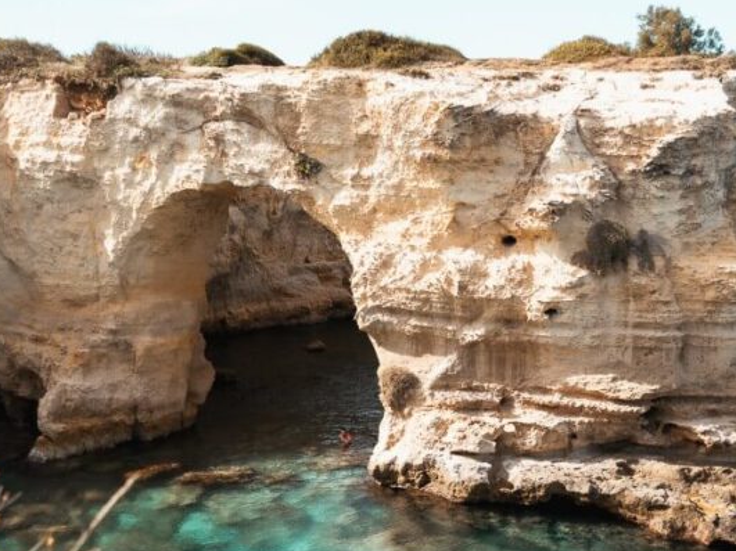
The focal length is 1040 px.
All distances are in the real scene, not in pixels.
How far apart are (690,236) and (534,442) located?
413 cm

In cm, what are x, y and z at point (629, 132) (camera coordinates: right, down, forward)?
(414, -226, 1645)

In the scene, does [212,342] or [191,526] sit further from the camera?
[212,342]

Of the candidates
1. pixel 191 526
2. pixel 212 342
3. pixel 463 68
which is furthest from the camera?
pixel 212 342

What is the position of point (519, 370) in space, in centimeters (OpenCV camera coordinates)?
(251, 158, 1711)

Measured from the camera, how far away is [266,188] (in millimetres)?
19233

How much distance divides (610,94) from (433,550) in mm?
7924

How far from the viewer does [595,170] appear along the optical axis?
1631cm

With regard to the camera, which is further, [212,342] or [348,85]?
[212,342]

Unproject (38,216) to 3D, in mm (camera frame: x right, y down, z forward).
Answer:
(-6292, -1113, 19959)

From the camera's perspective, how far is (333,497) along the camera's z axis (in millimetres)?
17010

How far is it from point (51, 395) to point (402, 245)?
7.26 meters

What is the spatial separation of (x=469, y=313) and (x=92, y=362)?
7428 millimetres

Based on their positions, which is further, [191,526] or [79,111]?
[79,111]

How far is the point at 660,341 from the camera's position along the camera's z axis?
16.5 metres

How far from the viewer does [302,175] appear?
60.3ft

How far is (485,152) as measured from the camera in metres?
16.9

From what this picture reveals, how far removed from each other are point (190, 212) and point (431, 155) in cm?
536

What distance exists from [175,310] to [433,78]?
22.6ft

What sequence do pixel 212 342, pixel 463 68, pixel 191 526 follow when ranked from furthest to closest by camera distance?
pixel 212 342
pixel 463 68
pixel 191 526

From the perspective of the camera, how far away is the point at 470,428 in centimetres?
1698

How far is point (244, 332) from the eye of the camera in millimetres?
31710

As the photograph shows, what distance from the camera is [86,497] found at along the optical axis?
17.1 m
